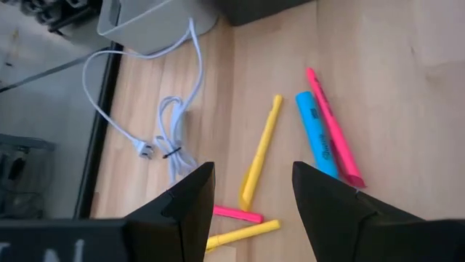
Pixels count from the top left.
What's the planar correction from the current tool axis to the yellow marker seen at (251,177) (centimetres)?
Right 0.8 centimetres; down 8.2 centimetres.
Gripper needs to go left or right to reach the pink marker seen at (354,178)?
Right.
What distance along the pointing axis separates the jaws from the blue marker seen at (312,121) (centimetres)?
13.1 centimetres.
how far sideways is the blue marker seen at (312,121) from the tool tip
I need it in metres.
Right 0.069 metres.
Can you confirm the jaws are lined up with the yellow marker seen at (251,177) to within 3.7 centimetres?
Nope.
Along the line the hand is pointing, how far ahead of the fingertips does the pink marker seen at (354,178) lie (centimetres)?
8.9 centimetres.
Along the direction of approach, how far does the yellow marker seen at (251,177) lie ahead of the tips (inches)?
5.3 inches.
